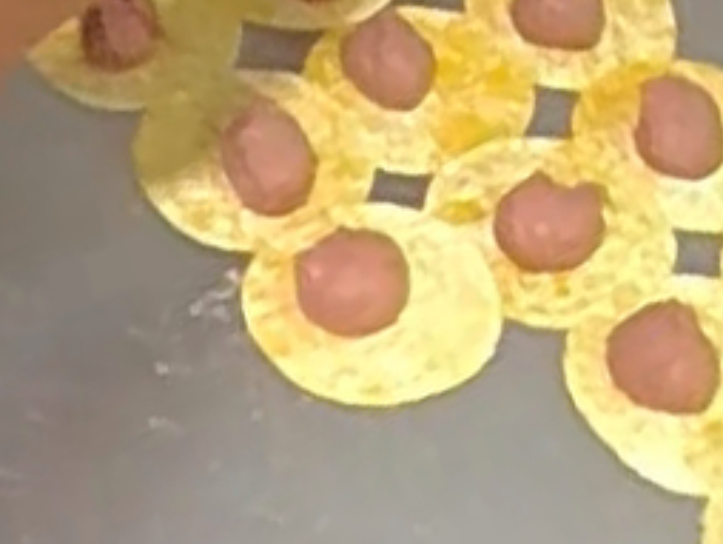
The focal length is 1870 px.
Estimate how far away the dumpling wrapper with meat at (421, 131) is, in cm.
69.7
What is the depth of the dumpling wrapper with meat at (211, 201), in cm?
65.4
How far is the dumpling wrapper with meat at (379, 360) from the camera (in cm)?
61.4
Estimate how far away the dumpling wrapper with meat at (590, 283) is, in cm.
64.8
